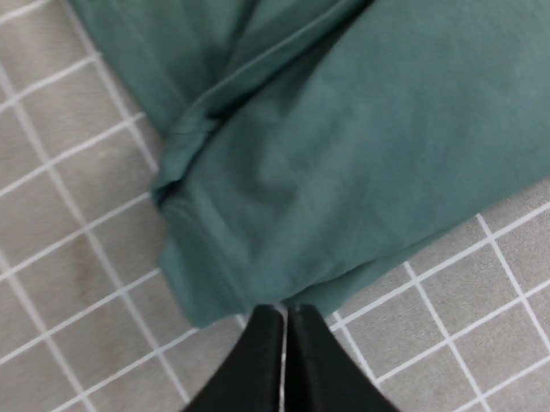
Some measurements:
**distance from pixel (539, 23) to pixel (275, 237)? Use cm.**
about 16.0 centimeters

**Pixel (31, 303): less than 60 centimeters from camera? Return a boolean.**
true

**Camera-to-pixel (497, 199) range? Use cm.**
about 24.7 centimeters

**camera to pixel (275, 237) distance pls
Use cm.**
about 24.6 centimeters

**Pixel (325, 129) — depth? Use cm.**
about 24.7 centimeters

